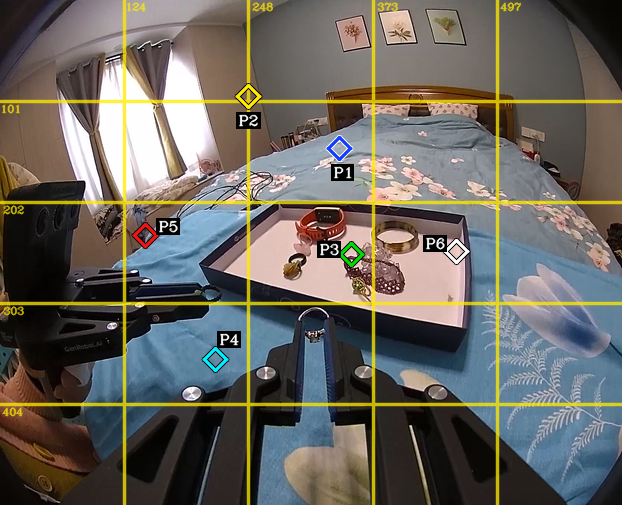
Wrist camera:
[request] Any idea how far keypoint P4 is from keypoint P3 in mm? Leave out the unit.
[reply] 194
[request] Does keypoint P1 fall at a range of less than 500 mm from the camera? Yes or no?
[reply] no
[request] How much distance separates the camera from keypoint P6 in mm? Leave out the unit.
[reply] 254
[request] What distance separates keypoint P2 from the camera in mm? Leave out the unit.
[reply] 2229
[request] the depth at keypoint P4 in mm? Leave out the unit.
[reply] 200
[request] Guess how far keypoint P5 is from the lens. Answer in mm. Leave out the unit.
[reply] 1741
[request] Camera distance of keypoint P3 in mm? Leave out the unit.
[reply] 288
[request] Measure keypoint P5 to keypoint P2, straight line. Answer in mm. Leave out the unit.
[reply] 1967
